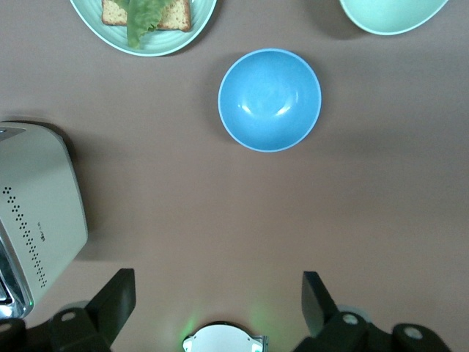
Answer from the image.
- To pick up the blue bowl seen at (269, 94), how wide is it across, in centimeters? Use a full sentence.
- From the image, the width of the blue bowl seen at (269, 94) is estimated at 13.5 cm.
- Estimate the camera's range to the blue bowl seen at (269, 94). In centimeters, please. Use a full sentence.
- Measured from the camera, the blue bowl seen at (269, 94) is 41.2 cm away.
